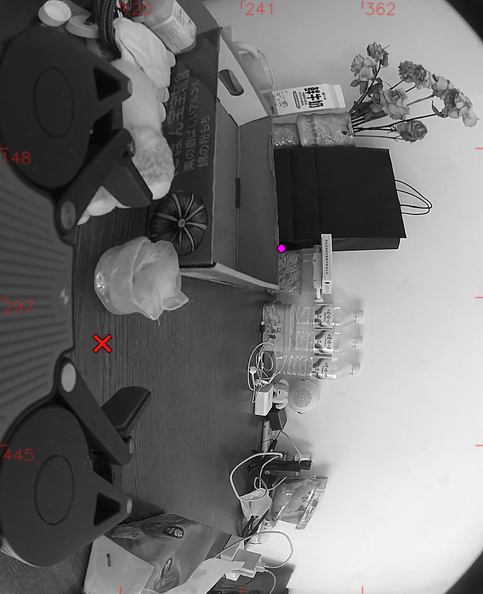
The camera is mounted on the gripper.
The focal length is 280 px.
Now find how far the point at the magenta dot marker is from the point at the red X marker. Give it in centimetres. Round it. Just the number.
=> 52
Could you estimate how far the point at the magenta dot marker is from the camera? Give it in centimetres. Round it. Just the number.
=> 63
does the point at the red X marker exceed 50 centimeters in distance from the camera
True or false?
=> false
